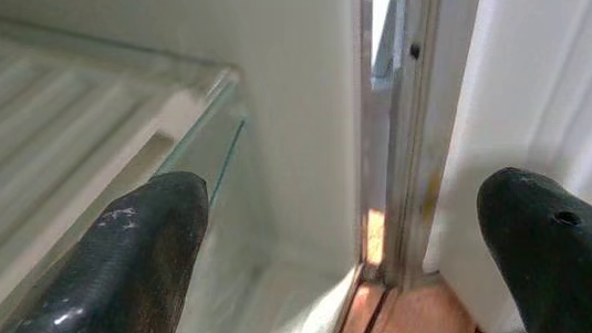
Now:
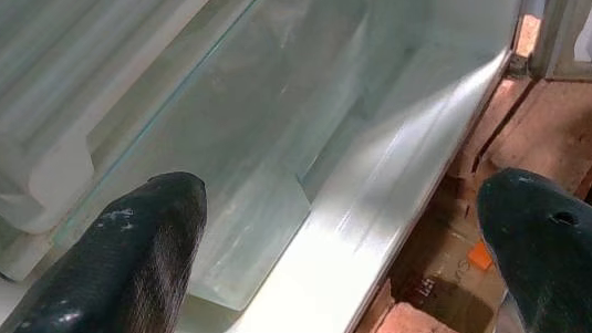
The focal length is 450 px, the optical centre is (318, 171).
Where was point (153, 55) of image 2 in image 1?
out of view
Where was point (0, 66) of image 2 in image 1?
out of view
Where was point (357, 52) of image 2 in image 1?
[187, 309]
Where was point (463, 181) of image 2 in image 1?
out of view
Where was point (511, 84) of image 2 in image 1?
[367, 292]
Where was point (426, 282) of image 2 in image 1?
out of view
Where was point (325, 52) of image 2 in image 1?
out of view
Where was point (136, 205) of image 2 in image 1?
on the gripper
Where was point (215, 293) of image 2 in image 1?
out of view
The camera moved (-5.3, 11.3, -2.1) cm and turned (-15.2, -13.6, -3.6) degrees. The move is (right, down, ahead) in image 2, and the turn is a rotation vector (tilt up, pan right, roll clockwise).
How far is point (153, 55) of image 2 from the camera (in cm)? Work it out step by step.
Same point in image 1: out of view, so can't triangulate
Depth ≈ 21.2 cm
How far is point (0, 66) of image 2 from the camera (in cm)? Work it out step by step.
Same point in image 1: out of view, so can't triangulate
Depth ≈ 22.2 cm
